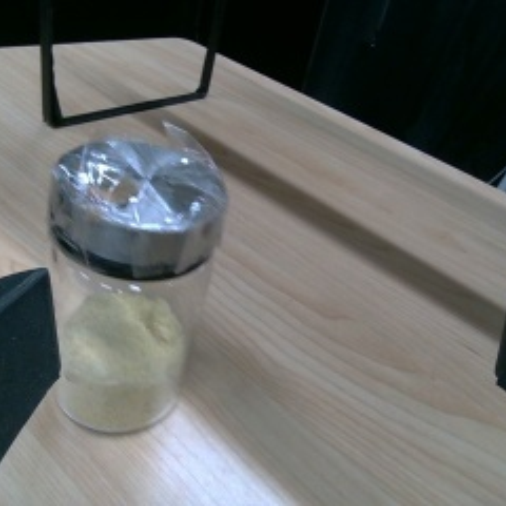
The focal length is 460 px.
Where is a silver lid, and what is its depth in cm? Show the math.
Pixel: (138, 192)
Edge pixels: (52, 199), (221, 219)
Size in pixels = sqrt((221 - 52)**2 + (219 - 199)**2) = 170 px
Physical size ~ 5.0 cm
Depth = focal length * physical size / size in pixels = 460 * 5.0 / 170 = 13.5 cm
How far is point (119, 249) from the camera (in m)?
0.130
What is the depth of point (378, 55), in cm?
160.5
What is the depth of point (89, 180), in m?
0.132
